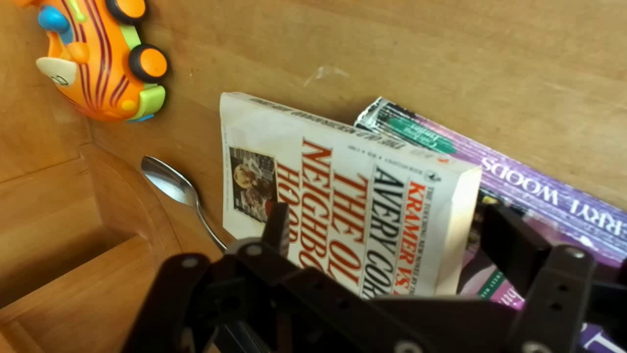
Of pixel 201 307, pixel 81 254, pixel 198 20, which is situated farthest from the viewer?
pixel 81 254

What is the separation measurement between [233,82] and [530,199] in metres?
0.198

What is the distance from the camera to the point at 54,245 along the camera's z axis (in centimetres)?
42.7

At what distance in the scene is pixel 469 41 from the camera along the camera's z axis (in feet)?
0.533

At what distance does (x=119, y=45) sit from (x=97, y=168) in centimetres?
19.1

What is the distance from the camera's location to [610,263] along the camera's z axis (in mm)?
137

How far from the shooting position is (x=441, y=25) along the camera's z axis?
0.166 m

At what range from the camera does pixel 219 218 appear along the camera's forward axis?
1.101ft

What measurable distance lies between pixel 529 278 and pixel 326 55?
0.490 feet

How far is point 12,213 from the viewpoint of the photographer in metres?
0.377

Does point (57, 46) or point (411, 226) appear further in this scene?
point (57, 46)

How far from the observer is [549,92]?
0.153 meters

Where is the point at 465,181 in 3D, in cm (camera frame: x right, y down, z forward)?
(5.7, 0.1, 13.8)

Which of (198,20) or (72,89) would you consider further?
(72,89)

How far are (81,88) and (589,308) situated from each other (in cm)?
32.2

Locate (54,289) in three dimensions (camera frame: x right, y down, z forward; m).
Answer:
(-0.248, 0.105, 0.341)

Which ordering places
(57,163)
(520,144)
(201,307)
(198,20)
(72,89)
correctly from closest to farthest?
(201,307) → (520,144) → (198,20) → (72,89) → (57,163)

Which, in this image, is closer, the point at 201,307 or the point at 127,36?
the point at 201,307

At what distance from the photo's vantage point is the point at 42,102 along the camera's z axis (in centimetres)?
36.8

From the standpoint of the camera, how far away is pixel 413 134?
0.176 metres

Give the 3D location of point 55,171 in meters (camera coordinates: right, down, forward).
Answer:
(-0.289, -0.007, 0.399)

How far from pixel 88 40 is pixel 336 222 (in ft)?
0.730
